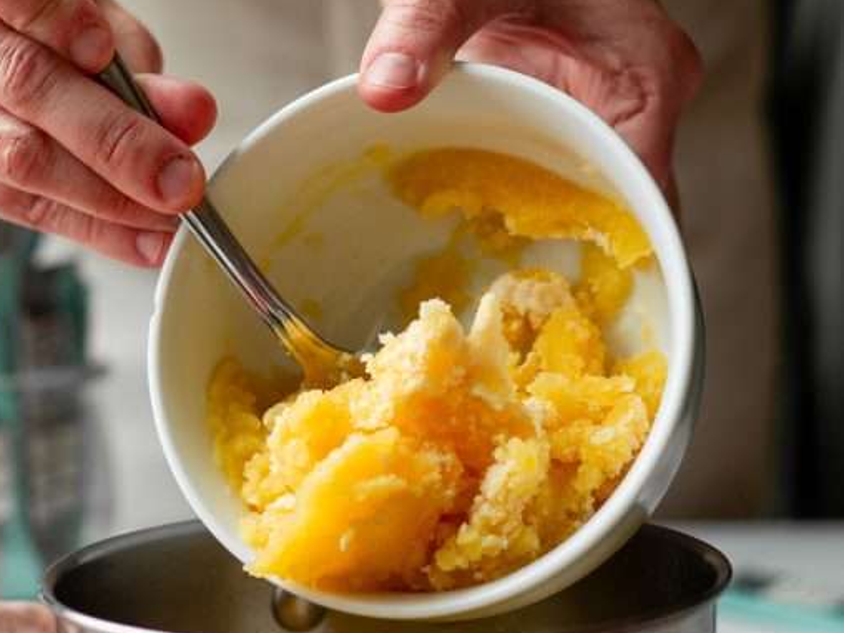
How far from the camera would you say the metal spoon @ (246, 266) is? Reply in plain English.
The camera is 797 mm from the metal spoon @ (246, 266).
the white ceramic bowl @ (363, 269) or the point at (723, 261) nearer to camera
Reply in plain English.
the white ceramic bowl @ (363, 269)
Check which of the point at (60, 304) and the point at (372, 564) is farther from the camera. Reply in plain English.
The point at (60, 304), by depth.
